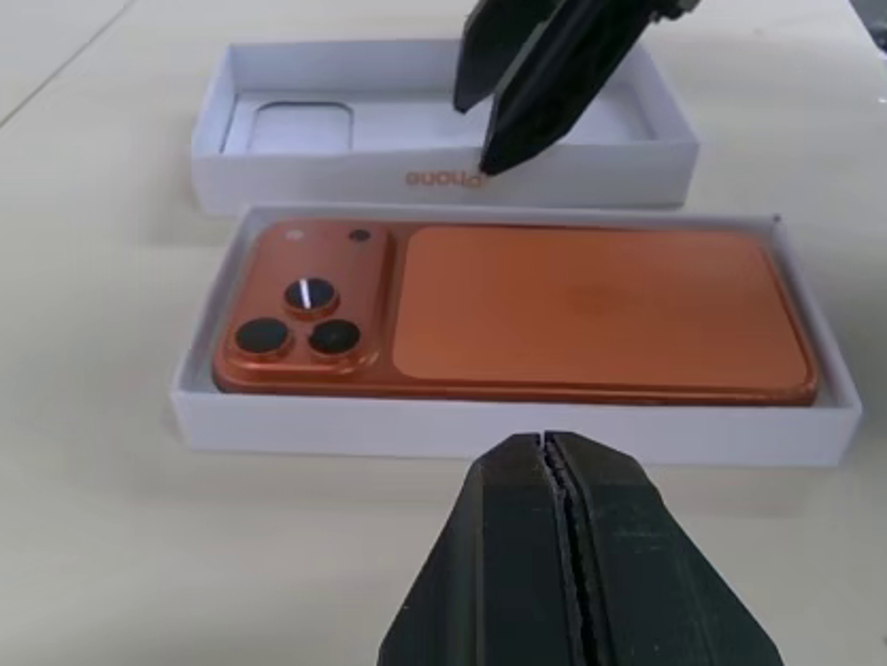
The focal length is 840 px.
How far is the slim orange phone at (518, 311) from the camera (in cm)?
23.7
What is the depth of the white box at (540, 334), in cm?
23.5
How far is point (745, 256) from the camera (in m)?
0.256
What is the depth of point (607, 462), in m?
0.082
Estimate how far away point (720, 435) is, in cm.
21.6
